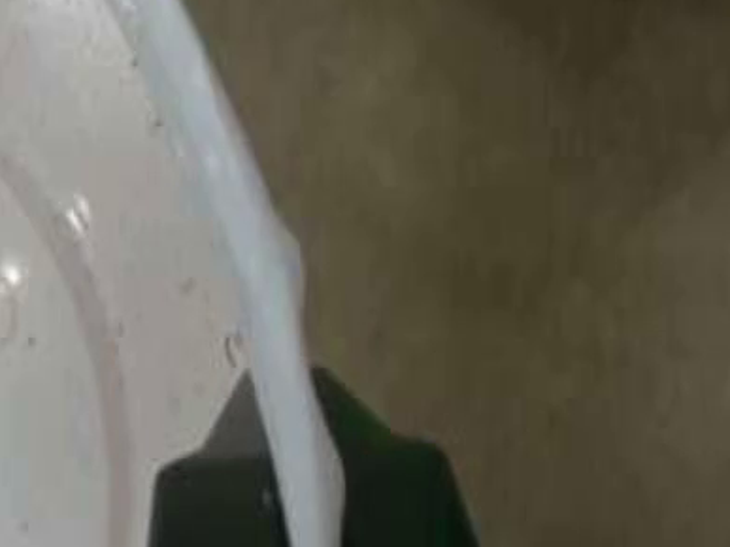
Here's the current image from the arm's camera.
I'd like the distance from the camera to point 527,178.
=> 73.2 cm
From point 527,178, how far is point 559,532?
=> 20.4 cm
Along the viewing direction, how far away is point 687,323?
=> 70.8 cm
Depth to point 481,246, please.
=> 74.0 cm
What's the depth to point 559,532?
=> 72.6 cm
